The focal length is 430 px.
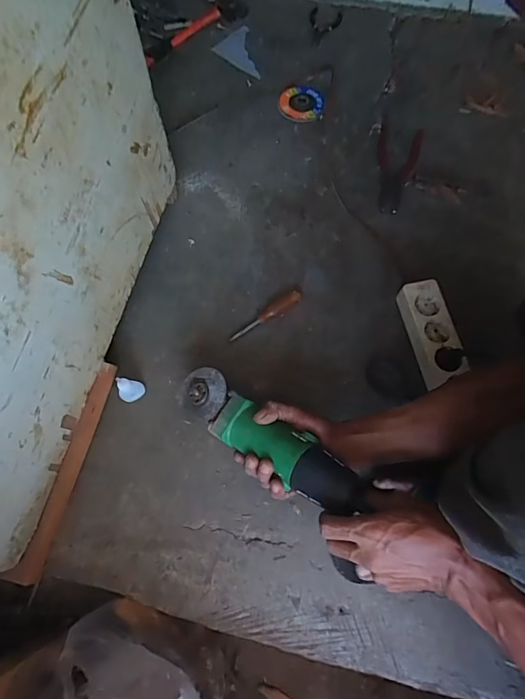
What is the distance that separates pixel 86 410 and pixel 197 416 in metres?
0.17

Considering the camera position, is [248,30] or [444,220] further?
[248,30]

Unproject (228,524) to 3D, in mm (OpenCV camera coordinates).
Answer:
(-46, 236, 582)

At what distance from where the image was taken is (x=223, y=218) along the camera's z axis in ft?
2.46

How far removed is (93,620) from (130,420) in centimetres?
25.4

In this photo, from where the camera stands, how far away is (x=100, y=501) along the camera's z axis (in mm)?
593

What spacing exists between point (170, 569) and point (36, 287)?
1.276ft

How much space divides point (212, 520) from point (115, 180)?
1.487ft

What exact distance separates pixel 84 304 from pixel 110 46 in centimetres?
27.4

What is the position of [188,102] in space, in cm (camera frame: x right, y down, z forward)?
(-14.5, -48.2, 84.4)

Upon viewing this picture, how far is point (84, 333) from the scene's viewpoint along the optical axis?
0.55 m

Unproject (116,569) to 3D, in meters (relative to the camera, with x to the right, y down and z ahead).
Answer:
(-0.191, 0.288, 0.565)

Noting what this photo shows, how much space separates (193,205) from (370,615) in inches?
26.82

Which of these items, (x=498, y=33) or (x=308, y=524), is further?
(x=498, y=33)

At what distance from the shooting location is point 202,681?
1.779 ft

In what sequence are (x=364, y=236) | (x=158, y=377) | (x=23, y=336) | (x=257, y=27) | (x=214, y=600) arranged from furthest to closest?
(x=257, y=27) > (x=364, y=236) > (x=158, y=377) > (x=214, y=600) > (x=23, y=336)

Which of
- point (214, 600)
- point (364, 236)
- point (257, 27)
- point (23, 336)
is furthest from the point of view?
point (257, 27)

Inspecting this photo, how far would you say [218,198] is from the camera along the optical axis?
769 mm

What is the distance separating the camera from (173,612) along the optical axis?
1.819 feet

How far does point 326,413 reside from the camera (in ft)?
2.07

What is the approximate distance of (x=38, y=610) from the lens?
63.3 centimetres

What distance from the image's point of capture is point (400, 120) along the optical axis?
2.649 ft

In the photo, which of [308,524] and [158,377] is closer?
[308,524]
